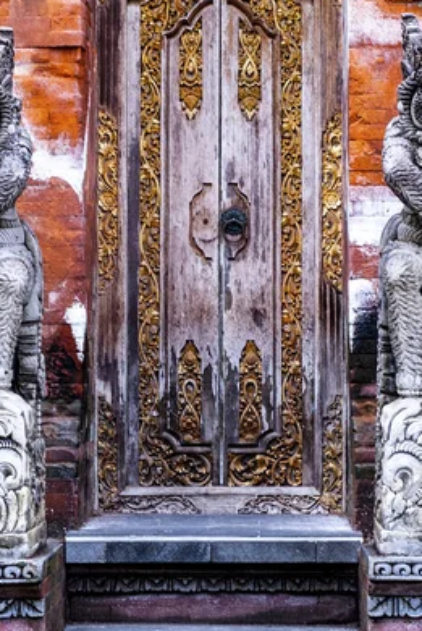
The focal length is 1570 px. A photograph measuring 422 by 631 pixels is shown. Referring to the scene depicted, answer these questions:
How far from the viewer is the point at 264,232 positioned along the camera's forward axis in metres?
8.92

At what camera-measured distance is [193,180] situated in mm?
8937

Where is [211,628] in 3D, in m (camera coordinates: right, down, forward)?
(0.00, 1.56, 7.82)

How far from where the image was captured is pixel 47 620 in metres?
7.19

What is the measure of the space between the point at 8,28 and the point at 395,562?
313cm

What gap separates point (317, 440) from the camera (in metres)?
8.81

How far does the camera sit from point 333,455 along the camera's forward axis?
875 centimetres

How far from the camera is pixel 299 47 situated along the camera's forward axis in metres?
8.89

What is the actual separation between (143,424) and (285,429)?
0.81 meters

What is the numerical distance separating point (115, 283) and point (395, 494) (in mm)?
2454

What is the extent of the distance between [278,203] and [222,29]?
1.04 meters

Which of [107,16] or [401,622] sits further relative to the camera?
[107,16]

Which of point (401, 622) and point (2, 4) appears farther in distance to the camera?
point (2, 4)

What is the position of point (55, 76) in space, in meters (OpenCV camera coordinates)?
(-0.83, -1.28, 8.41)

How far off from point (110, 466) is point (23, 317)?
1.68 meters

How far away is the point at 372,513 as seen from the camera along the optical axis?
819 centimetres

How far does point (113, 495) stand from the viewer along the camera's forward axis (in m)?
8.82

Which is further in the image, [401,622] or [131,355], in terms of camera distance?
[131,355]

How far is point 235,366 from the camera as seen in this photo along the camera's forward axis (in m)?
8.93

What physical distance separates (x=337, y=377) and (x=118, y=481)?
1359 mm

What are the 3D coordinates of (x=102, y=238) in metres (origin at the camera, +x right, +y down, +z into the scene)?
(-0.61, -0.43, 8.84)
